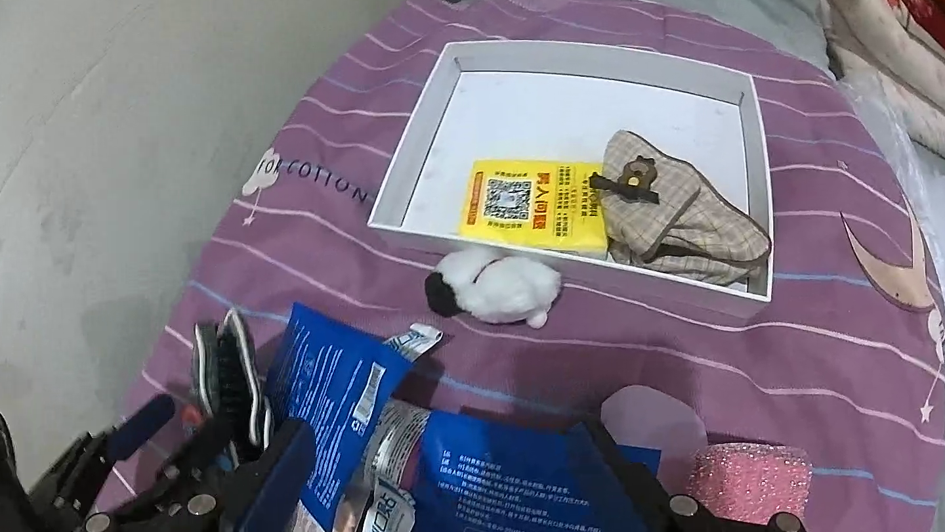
Question: Would a leftward swipe starting at the tan pouch, as seen by the camera, head toward the white toy?
Answer: yes

Question: Is the tan pouch more or less of a hazard to an arm working on the left side of the view than to one on the right?
Answer: less

Question: If the picture were flipped upside down, would the yellow card at <527, 199> be above the white toy?
Answer: no

Question: If you index the photo as a matrix with rows counted from the top, does the white toy sit in an earlier row than the yellow card at <527, 199>?
Answer: no

